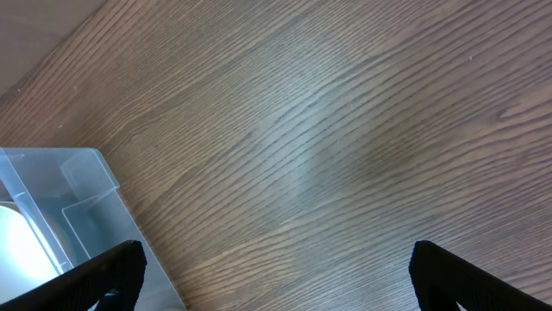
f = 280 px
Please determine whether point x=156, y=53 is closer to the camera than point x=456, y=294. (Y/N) N
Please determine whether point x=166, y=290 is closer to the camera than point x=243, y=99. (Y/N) N
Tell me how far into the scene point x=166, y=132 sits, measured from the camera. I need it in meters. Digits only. 0.377
